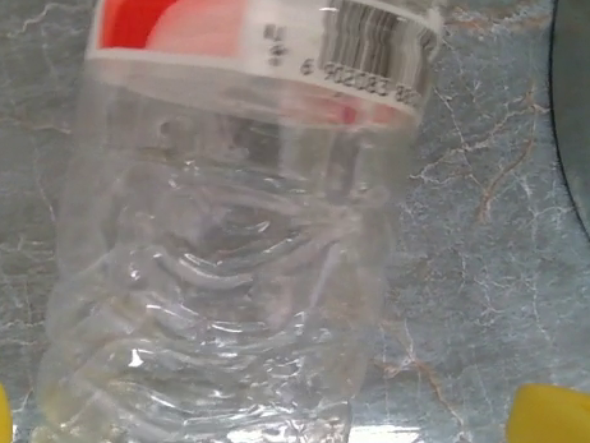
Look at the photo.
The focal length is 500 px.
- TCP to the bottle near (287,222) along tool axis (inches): 2
